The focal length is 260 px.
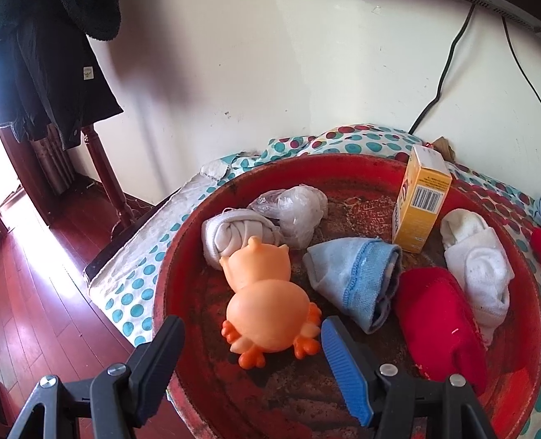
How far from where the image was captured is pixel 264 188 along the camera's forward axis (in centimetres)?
26.7

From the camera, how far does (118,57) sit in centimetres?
69.0

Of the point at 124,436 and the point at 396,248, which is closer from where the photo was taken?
the point at 124,436

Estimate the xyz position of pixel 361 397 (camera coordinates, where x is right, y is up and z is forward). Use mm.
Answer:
(29, -53, 60)

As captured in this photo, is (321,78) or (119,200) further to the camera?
(119,200)

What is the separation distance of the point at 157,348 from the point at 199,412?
0.048 metres

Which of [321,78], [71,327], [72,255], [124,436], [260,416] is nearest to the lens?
[124,436]

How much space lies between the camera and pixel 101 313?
2.682 feet

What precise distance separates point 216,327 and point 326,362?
3.18 inches

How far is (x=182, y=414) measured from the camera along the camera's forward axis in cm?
9.0

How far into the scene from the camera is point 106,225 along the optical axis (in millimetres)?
1278

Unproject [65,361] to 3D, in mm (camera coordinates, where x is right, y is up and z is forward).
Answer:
(-800, -533, 627)

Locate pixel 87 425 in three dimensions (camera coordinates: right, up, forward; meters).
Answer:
(-0.616, -0.682, 0.467)

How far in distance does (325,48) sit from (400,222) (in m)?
0.384

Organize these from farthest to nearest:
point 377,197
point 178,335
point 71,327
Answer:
point 71,327
point 377,197
point 178,335

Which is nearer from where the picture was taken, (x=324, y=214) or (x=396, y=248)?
(x=396, y=248)

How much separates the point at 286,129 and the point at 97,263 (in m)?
0.506

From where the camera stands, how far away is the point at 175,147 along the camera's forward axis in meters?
0.832

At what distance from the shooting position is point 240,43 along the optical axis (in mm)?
477

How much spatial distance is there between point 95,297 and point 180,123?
0.592m

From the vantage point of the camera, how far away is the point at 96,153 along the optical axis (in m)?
0.723

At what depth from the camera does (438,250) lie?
0.214 meters

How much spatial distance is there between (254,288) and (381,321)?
0.088 metres
